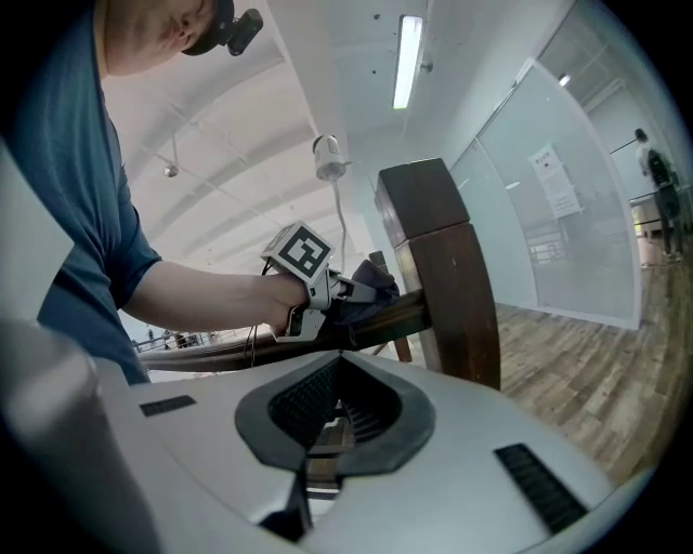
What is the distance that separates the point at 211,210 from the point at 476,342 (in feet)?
15.97

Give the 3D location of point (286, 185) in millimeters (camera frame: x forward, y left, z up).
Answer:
(3597, 1449, 2167)

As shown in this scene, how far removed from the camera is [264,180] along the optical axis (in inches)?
123.13

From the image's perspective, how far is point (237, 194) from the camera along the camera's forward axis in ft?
10.29

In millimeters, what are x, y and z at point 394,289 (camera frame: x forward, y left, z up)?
(312, -96, -30)

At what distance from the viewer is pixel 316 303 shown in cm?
22.5

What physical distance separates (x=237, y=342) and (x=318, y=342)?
0.24 m

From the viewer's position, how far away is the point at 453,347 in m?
0.27

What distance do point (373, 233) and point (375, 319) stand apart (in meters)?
2.70

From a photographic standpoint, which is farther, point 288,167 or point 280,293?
point 288,167

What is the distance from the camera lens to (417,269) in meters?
0.28

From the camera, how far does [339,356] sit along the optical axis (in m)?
0.10

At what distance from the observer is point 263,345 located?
0.35m

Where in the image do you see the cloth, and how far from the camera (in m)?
[379, 279], 0.305 m

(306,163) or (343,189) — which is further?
(306,163)

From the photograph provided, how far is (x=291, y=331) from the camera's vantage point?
0.24 m

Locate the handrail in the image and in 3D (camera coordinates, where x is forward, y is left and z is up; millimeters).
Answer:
(271, 347), at (347, 175, -174)

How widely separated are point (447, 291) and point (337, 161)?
0.36 meters

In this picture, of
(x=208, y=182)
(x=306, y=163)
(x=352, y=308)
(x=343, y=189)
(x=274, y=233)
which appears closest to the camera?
(x=352, y=308)
